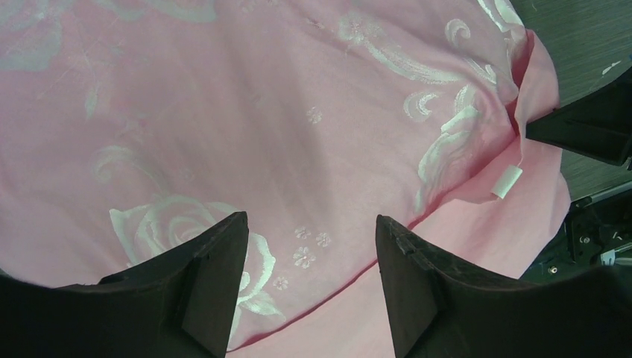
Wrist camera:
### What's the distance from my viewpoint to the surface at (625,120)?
9.7 inches

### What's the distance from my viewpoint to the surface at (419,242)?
4.1 inches

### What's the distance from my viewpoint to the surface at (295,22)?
8.2 inches

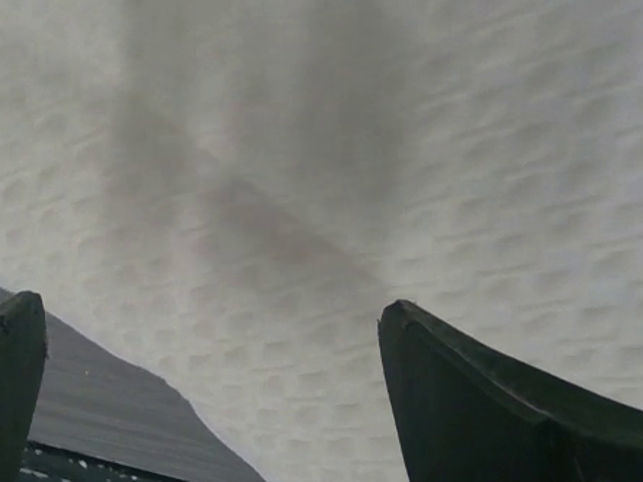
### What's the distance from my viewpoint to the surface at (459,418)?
4.1 inches

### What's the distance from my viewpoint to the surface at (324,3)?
7.0 inches

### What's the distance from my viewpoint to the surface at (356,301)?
8.0 inches

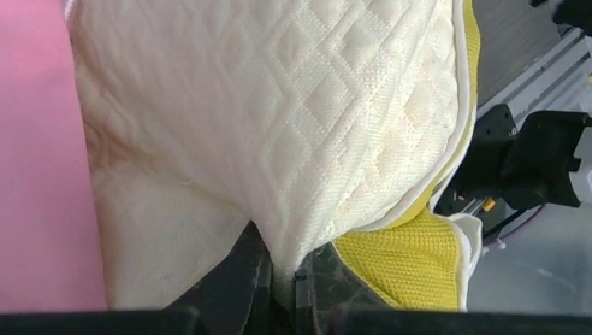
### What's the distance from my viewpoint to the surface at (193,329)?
1.5 inches

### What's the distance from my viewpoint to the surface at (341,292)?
3.5 inches

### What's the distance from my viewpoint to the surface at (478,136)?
23.9 inches

